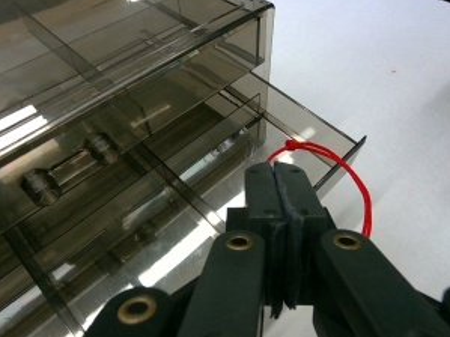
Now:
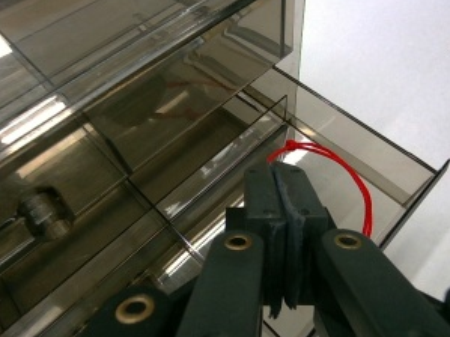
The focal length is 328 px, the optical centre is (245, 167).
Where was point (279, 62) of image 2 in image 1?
[254, 68]
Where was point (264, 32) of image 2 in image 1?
[244, 47]
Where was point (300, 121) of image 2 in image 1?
[270, 114]
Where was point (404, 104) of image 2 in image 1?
[351, 111]
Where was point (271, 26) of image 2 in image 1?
[249, 42]
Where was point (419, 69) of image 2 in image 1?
[365, 86]
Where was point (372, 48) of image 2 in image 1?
[330, 68]
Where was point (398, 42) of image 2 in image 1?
[350, 65]
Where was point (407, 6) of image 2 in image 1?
[359, 37]
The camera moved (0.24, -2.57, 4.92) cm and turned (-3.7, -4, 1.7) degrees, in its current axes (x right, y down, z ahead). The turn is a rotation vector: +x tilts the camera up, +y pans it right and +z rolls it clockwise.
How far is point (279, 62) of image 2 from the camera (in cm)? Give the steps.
Match in image 1: (254, 68)
Lens distortion: small
With the camera's turn undone = (254, 68) rotated by (3.7, 4, -1.7) degrees = (274, 43)
Disparity in y = 43 − 62 = -19 px
Pixels from centre = 43 − 167 = -124 px
Depth = (focal length × move down − pixels from centre × move ahead) / disparity = (328 × (-2.57) − (-124) × 4.92) / (-19) = (-842.96 − (-610.08)) / (-19) = -232.88 / (-19) = 12.3 cm
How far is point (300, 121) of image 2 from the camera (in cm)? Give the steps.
Match in image 1: (270, 114)
Lens distortion: small
With the camera's turn undone = (270, 114) rotated by (3.7, 4, -1.7) degrees = (292, 90)
Disparity in y = 90 − 121 = -31 px
Pixels from centre = 90 − 167 = -77 px
Depth = (focal length × move down − pixels from centre × move ahead) / disparity = (328 × (-2.57) − (-77) × 4.92) / (-31) = (-842.96 − (-378.84)) / (-31) = -464.12 / (-31) = 15.0 cm
